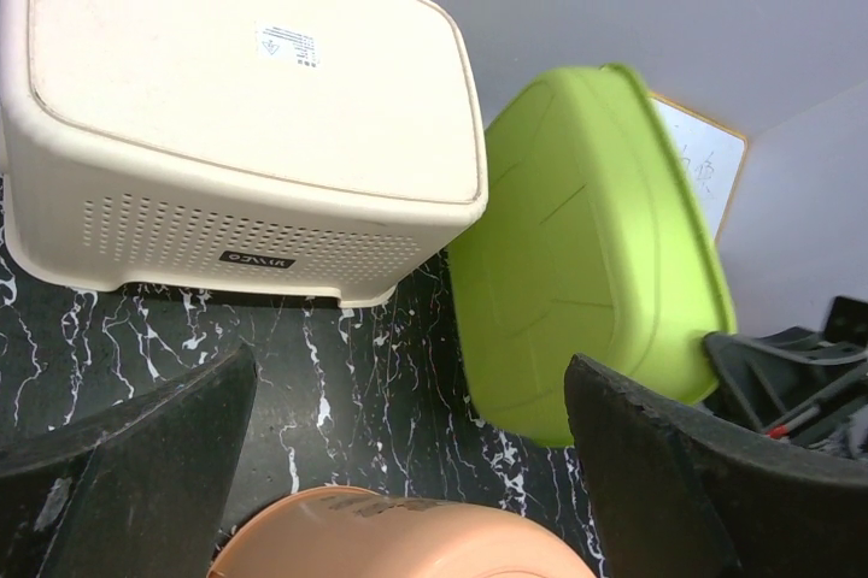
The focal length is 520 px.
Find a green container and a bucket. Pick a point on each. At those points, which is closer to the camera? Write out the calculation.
Green container: at (587, 276), depth ≈ 39.6 cm
Bucket: at (339, 530), depth ≈ 31.6 cm
Comparison: 31.6 < 39.6
Closer to the camera: bucket
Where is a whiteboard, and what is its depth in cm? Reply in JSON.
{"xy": [711, 149], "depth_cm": 87.0}
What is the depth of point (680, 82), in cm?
74.7
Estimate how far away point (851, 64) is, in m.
0.75
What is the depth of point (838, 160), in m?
0.80
